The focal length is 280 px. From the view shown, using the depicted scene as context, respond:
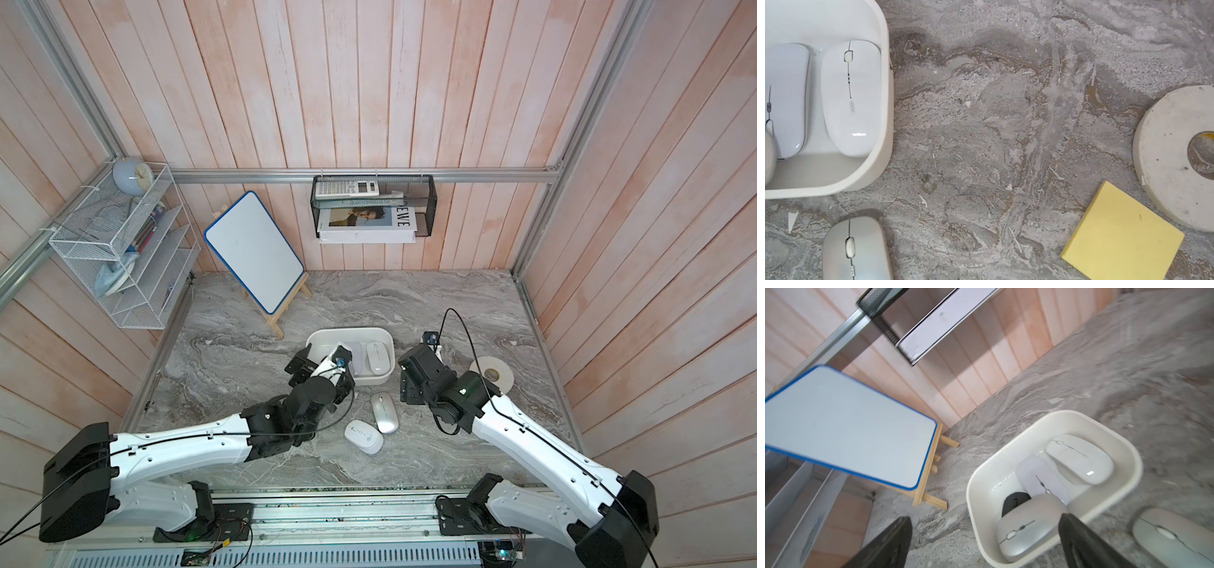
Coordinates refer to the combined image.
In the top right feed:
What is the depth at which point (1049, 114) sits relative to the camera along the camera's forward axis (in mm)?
287

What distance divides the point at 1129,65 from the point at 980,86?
15.1 cm

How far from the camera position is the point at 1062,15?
1.044 ft

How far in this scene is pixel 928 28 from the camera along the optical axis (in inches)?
11.99

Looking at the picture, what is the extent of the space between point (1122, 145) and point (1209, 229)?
3.72 inches

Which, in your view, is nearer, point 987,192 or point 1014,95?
point 987,192

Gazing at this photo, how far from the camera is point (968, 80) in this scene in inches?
11.46

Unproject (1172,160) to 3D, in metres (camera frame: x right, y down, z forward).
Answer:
(0.161, 0.019, 0.271)

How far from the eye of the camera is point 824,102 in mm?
241

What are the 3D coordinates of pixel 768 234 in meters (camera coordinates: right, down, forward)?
(-0.206, 0.082, 0.234)

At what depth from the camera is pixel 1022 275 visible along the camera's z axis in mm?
243

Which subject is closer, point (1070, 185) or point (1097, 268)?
point (1097, 268)

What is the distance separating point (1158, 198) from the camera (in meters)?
0.261

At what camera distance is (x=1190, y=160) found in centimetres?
28.3

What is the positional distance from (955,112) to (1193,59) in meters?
0.240

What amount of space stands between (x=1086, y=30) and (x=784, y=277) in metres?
0.368

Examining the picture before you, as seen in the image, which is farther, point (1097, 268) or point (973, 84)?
point (973, 84)

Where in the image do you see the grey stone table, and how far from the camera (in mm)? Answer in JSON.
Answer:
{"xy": [1007, 52], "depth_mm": 302}
